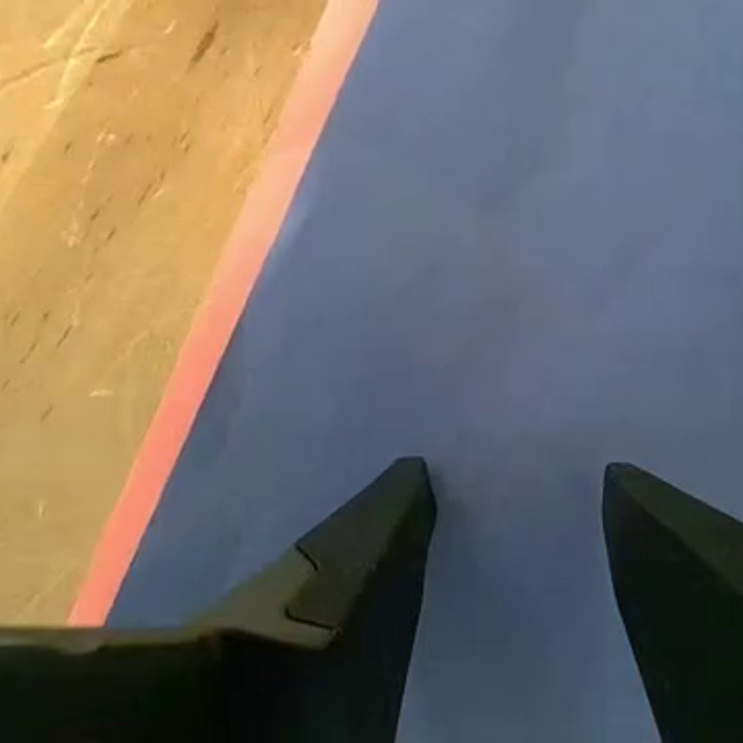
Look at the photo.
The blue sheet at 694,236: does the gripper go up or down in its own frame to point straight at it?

up

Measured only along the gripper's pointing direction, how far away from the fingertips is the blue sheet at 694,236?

approximately 2.1 centimetres

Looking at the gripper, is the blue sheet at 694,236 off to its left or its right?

right

